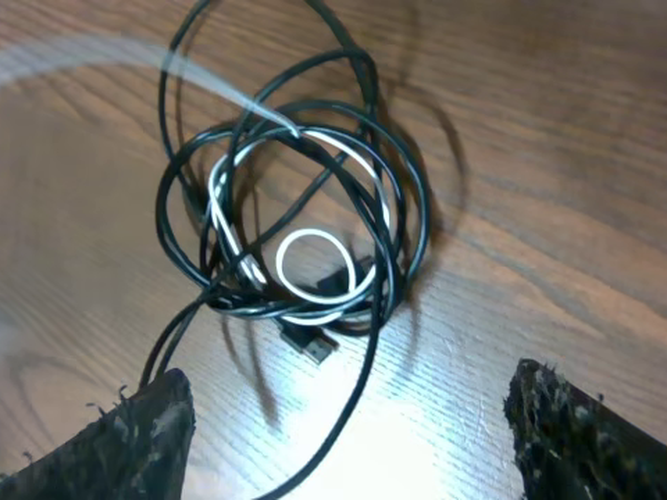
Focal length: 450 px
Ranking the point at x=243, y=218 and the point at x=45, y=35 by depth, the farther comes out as the point at x=45, y=35.
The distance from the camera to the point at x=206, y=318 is three hundred millimetres.
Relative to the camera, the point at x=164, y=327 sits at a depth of three hundred fifteen millimetres.
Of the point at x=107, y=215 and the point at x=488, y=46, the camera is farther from the point at x=107, y=215.
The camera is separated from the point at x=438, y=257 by two hundred thirty-nine millimetres.
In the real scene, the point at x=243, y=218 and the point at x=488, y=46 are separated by one hundred seventy-one millimetres, point to point.
